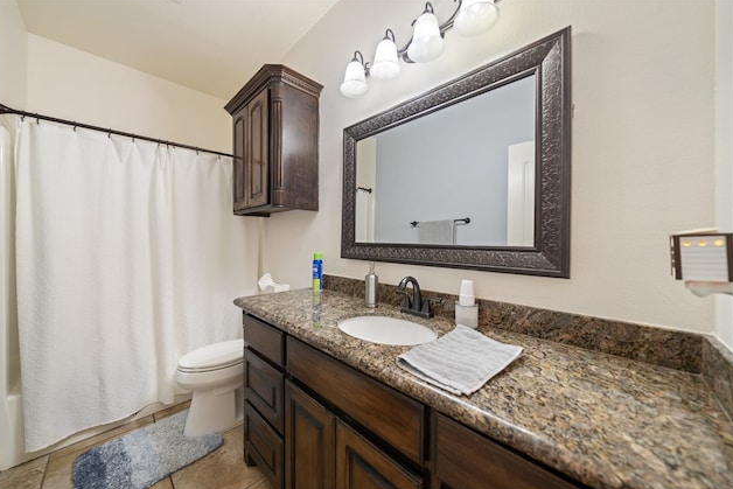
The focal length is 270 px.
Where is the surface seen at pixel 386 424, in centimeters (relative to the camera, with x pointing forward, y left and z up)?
(66, -5, -43)

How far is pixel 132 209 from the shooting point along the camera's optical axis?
1.74 m

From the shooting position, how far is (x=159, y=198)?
72.1 inches

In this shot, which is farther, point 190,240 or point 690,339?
point 190,240

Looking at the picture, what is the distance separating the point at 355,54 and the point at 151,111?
1.84m

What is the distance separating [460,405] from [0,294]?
7.00 ft

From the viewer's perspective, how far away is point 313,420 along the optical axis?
88cm

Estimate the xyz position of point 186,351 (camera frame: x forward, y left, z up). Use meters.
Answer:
(1.91, 1.28, -0.76)

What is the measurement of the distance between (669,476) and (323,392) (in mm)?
731

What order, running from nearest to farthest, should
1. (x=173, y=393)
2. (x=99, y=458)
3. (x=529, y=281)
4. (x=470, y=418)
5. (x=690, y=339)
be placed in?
1. (x=470, y=418)
2. (x=690, y=339)
3. (x=529, y=281)
4. (x=99, y=458)
5. (x=173, y=393)

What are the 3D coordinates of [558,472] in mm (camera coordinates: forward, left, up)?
(422, -295, -351)

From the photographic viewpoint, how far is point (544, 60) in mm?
843

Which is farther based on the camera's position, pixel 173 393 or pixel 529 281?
pixel 173 393

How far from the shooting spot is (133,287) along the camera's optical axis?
173 centimetres

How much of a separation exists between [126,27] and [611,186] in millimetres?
2636

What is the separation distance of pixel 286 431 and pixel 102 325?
1433mm

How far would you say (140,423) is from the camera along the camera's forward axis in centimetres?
172

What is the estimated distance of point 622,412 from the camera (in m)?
0.47

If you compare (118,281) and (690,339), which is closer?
(690,339)

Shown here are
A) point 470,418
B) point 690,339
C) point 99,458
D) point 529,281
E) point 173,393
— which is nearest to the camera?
point 470,418

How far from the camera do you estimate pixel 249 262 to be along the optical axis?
221cm

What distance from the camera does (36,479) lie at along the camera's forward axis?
1296 millimetres

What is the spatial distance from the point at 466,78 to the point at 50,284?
90.2 inches
